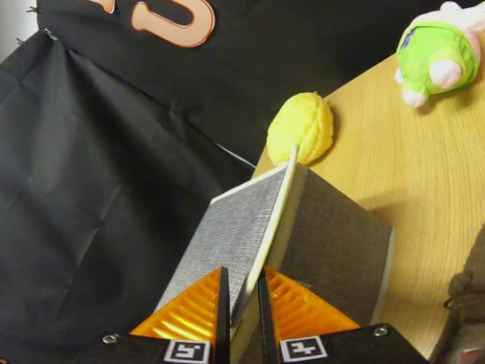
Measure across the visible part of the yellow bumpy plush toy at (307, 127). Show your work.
Real size ≈ 12.7 cm
Endpoints: (269, 129), (333, 127)
Apparent size = sqrt((333 - 269)^2 + (129 - 127)^2) = 64 px
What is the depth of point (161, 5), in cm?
65.5
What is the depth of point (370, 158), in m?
0.393
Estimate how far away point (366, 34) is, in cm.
51.1
